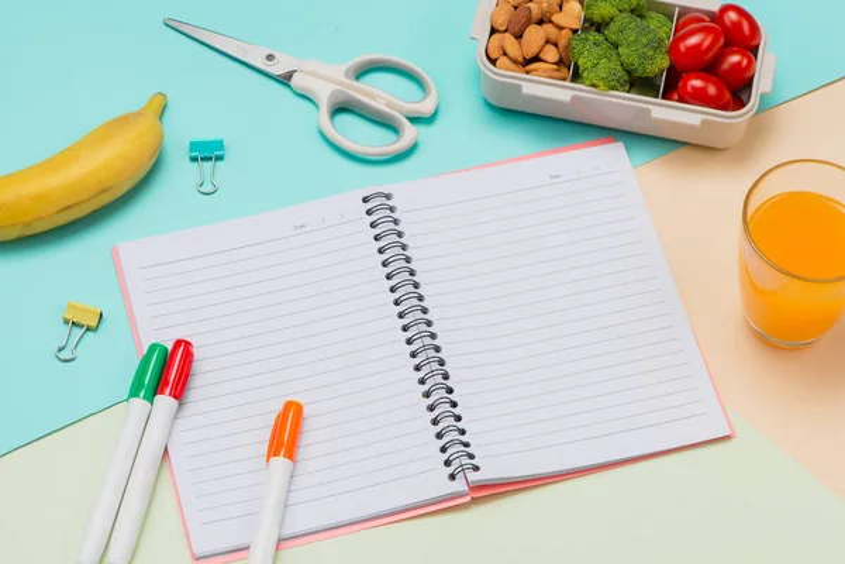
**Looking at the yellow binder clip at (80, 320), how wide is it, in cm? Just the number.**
1.8

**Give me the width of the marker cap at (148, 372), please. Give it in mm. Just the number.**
13

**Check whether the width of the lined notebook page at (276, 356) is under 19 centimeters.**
Yep.

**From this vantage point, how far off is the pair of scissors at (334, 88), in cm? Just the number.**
87.9

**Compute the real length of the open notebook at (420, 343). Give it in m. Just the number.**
0.289

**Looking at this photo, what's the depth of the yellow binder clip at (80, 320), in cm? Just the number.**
83.1

